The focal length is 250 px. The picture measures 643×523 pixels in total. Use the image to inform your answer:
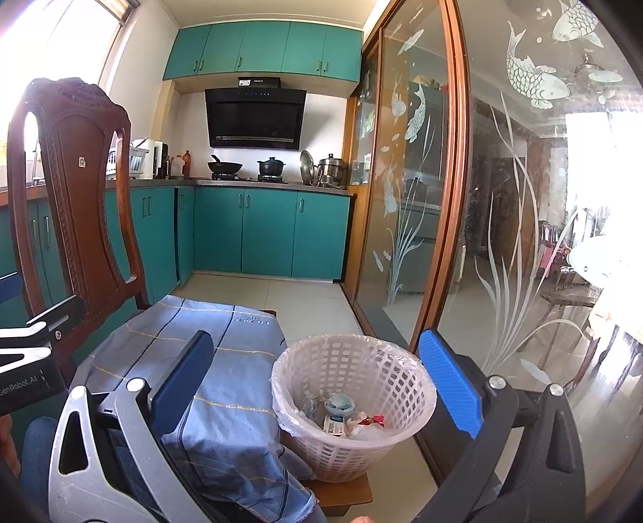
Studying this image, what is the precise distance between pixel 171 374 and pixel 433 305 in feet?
2.652

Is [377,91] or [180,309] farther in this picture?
[377,91]

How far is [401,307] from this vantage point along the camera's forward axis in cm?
101.7

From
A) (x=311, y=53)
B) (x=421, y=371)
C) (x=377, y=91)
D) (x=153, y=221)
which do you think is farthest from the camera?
(x=311, y=53)

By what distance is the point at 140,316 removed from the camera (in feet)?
1.699

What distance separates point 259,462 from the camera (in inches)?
10.28

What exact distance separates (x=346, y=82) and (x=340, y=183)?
974 millimetres

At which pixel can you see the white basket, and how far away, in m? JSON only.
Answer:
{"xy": [354, 406], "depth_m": 0.472}

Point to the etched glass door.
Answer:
(523, 241)

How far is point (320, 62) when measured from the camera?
5.341 ft

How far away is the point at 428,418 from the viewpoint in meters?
0.285

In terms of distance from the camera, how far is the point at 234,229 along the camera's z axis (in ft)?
6.186

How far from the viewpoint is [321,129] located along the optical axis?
222.0 centimetres

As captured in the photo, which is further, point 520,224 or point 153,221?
point 153,221

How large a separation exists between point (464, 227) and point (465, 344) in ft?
1.111

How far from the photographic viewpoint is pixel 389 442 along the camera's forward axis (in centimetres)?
24.4

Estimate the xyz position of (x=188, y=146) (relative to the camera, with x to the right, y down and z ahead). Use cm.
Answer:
(-133.5, -116.6, 207.4)

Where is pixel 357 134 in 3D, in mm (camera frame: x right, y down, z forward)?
(358, -1170, 2070)

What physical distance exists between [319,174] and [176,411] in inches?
89.08
